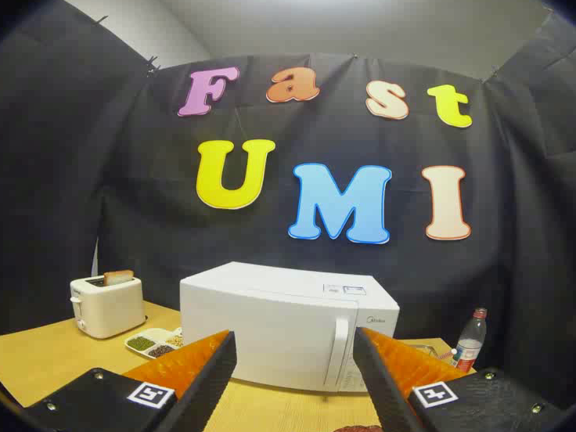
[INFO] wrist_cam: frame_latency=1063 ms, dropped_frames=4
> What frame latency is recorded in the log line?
1063 ms
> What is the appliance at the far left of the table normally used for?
Toasting bread
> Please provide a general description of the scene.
A white microwave stands on a light wooden table, with a toaster holding bread and a divided dish to its left and a clear bottle to its right. Behind the table hangs a black backdrop with colourful letters spelling "Fast UMI". The two orange and black fingers of a gripper extend into view from the bottom.
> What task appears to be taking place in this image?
The gripper appears to be approaching the microwave, possibly to open its door.
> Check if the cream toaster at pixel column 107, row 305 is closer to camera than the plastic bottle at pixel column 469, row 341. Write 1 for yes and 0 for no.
0
